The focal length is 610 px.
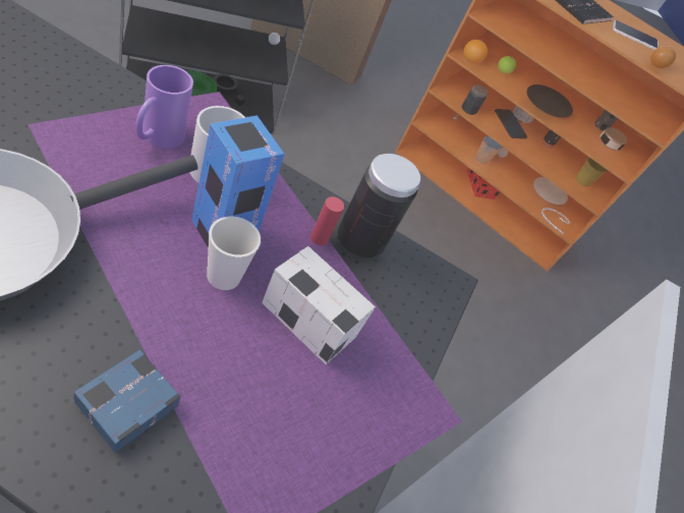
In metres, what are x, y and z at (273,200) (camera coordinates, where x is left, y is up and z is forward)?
(0.106, 0.087, 0.937)

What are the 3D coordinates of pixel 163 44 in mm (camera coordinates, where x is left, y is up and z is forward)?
(647, 769, 2174)

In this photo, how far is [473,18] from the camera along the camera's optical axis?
2124 millimetres

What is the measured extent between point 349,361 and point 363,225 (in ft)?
0.64

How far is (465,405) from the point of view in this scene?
6.354 ft

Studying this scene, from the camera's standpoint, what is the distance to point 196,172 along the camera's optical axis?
89.9 centimetres

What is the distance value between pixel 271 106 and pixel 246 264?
187.6cm

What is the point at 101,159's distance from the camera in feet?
2.88

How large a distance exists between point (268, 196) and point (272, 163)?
0.07m

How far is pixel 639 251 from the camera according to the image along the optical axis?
2706mm

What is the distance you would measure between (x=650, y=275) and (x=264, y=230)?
223.0 cm

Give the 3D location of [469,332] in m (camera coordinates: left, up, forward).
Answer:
(-0.436, -0.260, 2.126)

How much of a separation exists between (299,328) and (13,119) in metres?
0.53

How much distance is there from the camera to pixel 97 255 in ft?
2.55

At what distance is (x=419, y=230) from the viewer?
2.36 m

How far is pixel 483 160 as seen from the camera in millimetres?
2441

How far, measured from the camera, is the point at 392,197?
0.82 meters

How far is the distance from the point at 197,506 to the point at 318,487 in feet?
0.45
